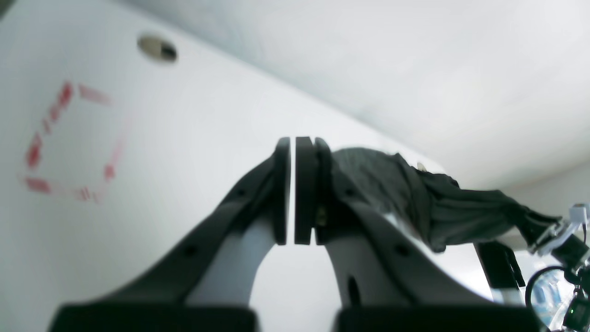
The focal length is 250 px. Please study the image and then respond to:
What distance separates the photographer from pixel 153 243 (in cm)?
31.5

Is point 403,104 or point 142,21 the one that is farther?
point 403,104

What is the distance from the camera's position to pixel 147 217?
0.32 m

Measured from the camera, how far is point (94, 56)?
374 mm

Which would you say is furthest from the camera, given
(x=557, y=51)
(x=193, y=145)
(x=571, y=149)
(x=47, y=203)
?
(x=571, y=149)

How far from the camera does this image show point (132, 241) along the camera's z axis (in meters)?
0.30

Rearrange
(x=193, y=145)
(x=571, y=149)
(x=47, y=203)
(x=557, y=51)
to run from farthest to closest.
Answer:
(x=571, y=149) > (x=557, y=51) > (x=193, y=145) > (x=47, y=203)

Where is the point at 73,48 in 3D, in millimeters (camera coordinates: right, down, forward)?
(-332, -176, 360)

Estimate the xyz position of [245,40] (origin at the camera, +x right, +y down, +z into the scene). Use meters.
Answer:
(-0.125, -0.296, 0.577)

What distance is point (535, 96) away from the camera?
0.72m

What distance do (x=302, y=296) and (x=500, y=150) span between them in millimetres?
965

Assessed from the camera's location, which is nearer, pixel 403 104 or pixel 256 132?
pixel 256 132

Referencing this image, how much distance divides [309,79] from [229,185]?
0.40 meters

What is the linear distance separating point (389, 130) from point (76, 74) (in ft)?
2.61

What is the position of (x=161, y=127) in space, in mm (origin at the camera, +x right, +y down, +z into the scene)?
(-214, -63, 387)

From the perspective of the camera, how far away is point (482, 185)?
1161 mm

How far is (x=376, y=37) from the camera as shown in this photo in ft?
1.88

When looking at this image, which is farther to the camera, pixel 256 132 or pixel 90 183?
pixel 256 132

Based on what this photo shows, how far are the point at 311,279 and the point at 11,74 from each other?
1.646 feet

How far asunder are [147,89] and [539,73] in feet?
3.04

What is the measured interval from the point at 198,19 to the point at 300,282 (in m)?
0.56

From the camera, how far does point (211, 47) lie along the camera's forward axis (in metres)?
0.53

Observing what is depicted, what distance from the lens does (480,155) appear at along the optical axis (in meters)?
0.97
